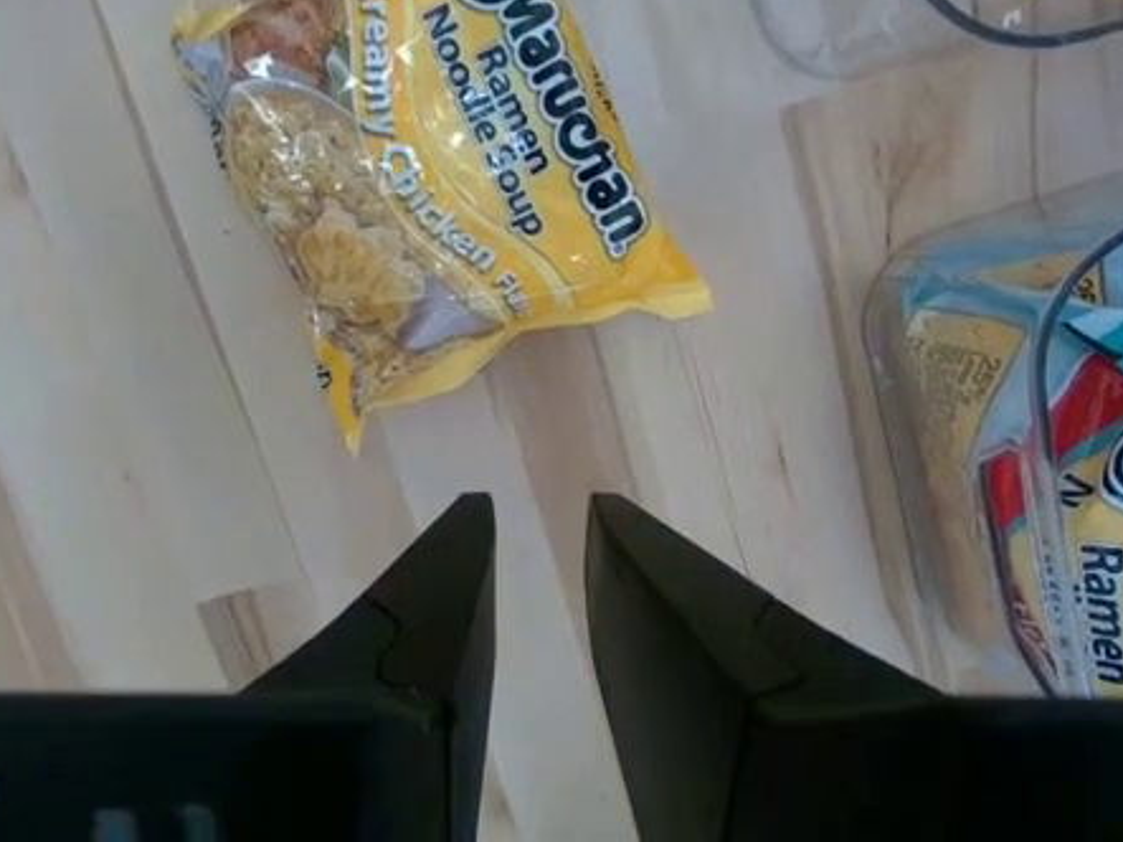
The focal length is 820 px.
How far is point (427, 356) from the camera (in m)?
0.241
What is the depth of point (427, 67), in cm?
23.2
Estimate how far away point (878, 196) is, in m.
0.269
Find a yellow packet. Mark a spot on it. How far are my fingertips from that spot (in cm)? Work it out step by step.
Where the fingertips would meet: pixel (541, 532), depth ≈ 10.9 cm
Yellow packet: pixel (429, 158), depth ≈ 23.6 cm
Forward = object depth - fingertip depth = 23.6 - 10.9 = 12.7 cm
Right of the fingertips ≈ -2.0 cm
Down from the fingertips ≈ -8.6 cm
Distance = √(forward² + right² + down²) = √(12.7² + (-2.0)² + (-8.6)²) = 15.5 cm
